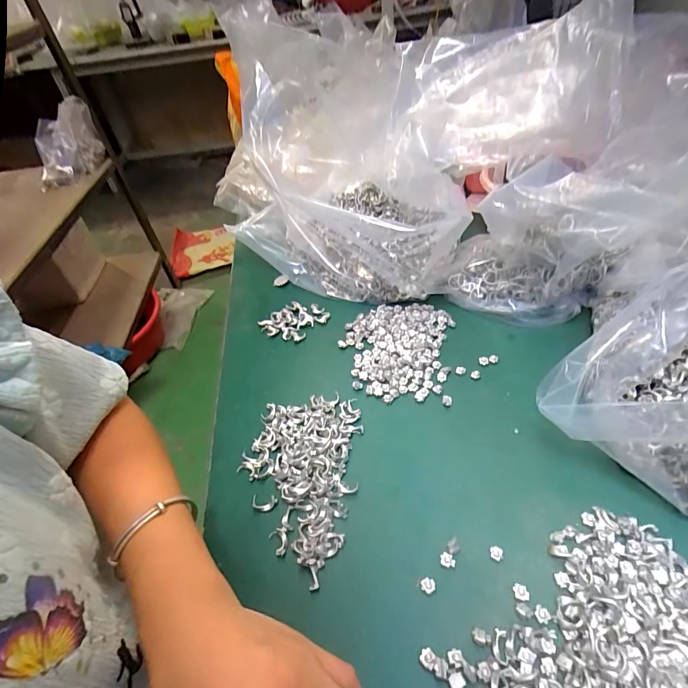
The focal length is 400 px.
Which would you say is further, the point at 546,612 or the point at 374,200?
the point at 374,200

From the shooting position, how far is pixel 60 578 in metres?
0.19

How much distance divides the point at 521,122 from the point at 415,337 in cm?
27.9

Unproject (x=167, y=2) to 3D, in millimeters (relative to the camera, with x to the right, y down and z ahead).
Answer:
(-917, -1774, 2070)

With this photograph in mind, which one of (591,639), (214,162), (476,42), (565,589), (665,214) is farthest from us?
(214,162)

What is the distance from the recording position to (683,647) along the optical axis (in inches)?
9.23

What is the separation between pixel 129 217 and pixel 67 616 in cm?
249.1

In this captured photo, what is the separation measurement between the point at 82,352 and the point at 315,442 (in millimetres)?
201

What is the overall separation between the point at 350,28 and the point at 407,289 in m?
0.80

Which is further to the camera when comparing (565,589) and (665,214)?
(665,214)

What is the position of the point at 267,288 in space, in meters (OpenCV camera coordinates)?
(-0.105, -0.075, 0.545)

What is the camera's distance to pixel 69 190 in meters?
1.23

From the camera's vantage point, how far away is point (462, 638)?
0.828 ft

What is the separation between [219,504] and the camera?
1.103 feet

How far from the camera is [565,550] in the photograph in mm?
282

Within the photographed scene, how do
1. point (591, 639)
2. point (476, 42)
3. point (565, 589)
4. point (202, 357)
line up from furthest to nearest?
point (202, 357)
point (476, 42)
point (565, 589)
point (591, 639)

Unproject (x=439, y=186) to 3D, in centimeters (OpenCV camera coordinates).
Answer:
(10.7, -17.6, 44.6)

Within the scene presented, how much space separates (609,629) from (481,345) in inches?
10.07

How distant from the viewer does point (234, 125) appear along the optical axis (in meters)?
1.55

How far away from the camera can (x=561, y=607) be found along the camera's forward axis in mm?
258

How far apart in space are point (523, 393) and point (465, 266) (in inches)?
6.75

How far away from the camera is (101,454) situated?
29.1cm

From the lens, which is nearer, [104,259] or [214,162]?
[104,259]
